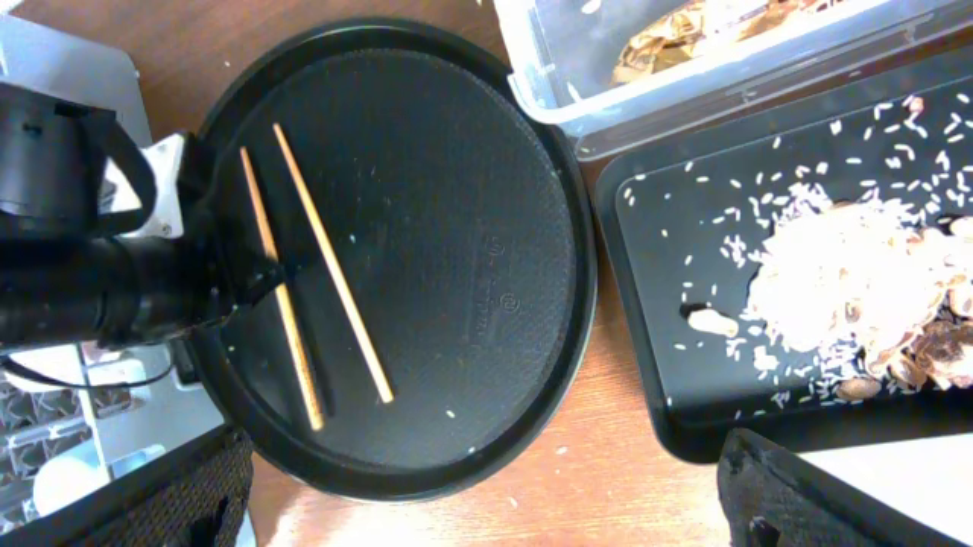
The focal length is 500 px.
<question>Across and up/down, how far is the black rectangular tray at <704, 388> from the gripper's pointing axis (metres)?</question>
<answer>It's 0.142 metres right and 0.129 metres down in the gripper's frame.</answer>
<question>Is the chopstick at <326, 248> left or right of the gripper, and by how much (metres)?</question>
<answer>Should be 0.127 metres left.</answer>
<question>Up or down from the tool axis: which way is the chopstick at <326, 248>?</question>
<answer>For pointing at the chopstick at <326, 248>, the required vertical shift in the gripper's own frame is down.</answer>
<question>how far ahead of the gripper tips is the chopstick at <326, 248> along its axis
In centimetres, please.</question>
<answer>About 29.5 centimetres, forward only.</answer>
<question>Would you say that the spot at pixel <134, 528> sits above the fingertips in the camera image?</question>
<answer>No.</answer>
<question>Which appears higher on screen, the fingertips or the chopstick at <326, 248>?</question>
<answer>In the photo, the chopstick at <326, 248> appears higher than the fingertips.</answer>
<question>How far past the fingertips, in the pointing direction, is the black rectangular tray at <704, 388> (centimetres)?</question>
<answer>18.7 centimetres.</answer>
